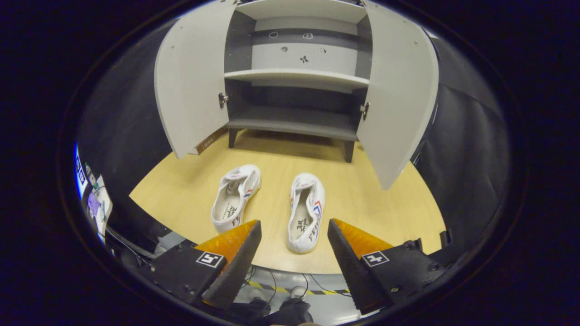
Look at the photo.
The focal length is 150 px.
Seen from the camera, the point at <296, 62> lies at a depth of 49.6 cm.
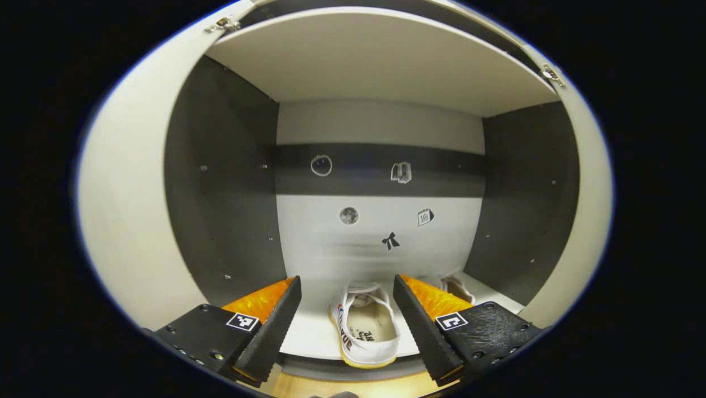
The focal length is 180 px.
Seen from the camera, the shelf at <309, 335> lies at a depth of 19.4 cm.
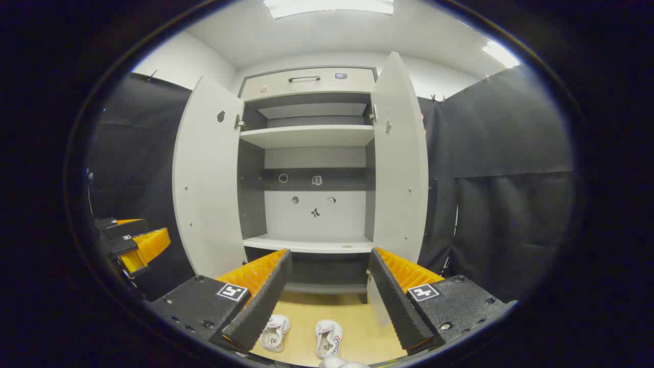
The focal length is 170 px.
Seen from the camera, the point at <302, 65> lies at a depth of 46.3 cm.
